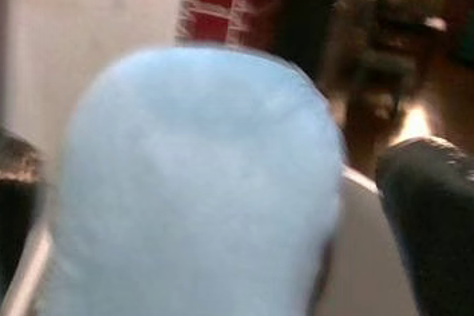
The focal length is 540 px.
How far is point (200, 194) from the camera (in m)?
0.463
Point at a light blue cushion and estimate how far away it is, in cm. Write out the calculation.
Location: (190, 237)
Edges: (52, 237), (319, 271)
Span in the image = √((319 - 52)² + (271 - 237)²) = 269 px
True span ≈ 24.9 cm
Depth = focal length × true span / span in the image = 540 × 24.9 / 269 = 50.0 cm
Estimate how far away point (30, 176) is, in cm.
8.7
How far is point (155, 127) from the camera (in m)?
0.492
